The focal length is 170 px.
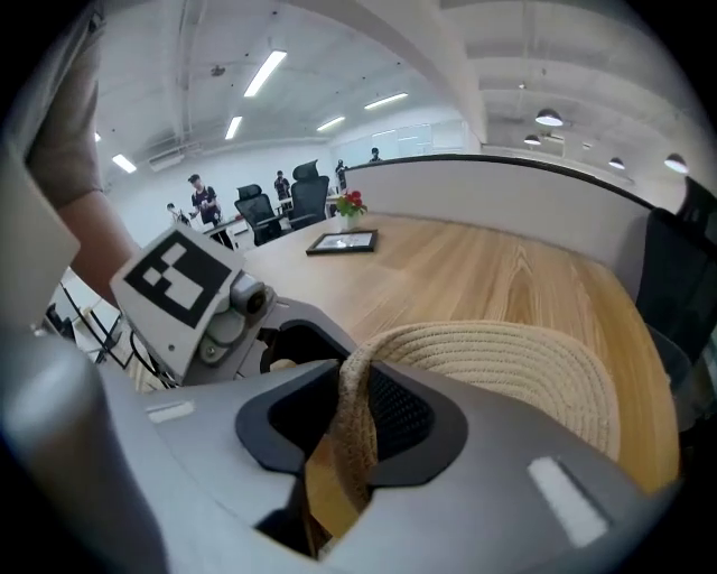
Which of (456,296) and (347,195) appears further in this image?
(347,195)

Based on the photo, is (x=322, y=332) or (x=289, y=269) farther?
(x=289, y=269)

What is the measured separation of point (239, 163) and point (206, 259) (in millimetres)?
6578

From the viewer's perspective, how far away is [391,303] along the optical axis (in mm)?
287

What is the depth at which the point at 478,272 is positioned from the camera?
12.49 inches

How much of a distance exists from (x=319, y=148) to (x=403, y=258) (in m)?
7.509

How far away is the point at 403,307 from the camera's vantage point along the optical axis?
10.74 inches

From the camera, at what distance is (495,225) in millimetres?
511

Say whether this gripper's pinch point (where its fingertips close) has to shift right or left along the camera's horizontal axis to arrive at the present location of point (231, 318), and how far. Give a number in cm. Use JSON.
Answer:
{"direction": "left", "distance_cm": 8.3}

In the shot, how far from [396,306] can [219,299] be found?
245mm

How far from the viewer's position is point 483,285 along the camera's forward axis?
0.925ft

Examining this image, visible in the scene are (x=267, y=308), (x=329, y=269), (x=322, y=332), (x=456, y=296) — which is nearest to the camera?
(x=267, y=308)

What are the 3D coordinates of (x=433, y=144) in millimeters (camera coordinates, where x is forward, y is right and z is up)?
(3835, 2175, 3942)

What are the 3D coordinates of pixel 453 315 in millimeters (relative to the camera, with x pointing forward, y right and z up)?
(239, 148, -53)

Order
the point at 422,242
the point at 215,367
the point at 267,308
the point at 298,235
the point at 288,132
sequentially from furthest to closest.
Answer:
1. the point at 288,132
2. the point at 298,235
3. the point at 422,242
4. the point at 267,308
5. the point at 215,367

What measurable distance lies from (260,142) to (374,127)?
378.3 cm

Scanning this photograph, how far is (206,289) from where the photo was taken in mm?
87

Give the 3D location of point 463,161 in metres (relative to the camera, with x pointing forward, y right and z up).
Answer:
(0.482, 0.386, 0.435)

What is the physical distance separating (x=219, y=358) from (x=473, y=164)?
0.785 meters

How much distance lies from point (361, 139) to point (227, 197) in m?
4.808

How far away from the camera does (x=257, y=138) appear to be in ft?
13.161

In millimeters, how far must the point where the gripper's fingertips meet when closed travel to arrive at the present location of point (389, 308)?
181

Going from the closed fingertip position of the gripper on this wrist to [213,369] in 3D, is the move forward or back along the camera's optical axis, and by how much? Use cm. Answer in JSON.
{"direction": "back", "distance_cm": 2.1}

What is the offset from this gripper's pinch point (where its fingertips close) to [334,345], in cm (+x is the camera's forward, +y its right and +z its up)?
(5.4, -1.6, -1.1)

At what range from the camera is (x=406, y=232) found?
0.564m

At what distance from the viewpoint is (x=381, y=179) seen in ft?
2.460

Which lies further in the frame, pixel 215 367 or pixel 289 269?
pixel 289 269
